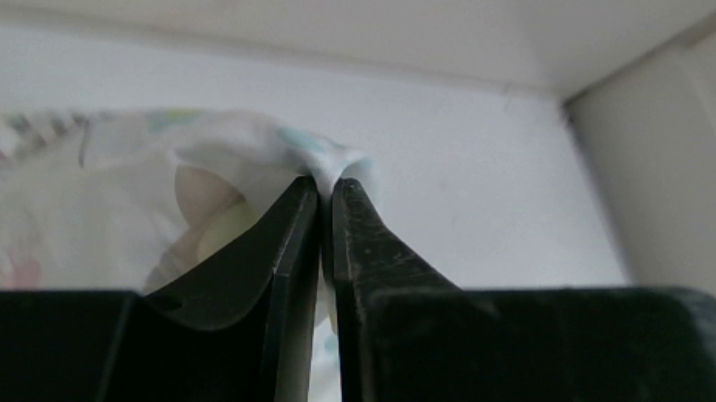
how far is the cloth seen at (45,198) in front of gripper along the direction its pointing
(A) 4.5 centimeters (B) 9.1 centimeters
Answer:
B
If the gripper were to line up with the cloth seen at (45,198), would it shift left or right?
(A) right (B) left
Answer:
B
